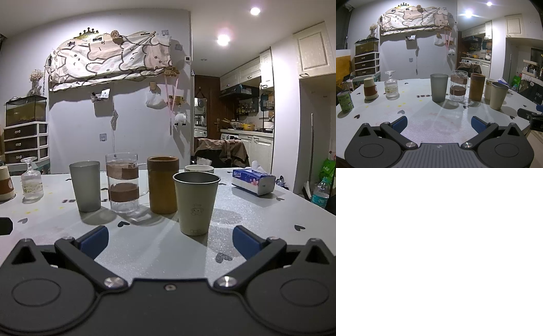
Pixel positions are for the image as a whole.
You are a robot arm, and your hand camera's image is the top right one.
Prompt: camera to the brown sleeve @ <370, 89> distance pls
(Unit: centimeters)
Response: 38.3 centimeters.

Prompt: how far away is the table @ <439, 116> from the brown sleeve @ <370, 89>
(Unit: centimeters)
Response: 35.7 centimeters.

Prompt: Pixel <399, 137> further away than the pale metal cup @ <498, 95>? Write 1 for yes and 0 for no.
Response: 0

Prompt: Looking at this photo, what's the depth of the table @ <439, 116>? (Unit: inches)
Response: 12.6 inches.

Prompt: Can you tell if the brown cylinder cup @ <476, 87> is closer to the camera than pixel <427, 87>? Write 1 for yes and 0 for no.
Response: 1

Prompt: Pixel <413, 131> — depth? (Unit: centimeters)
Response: 24.9 centimeters.

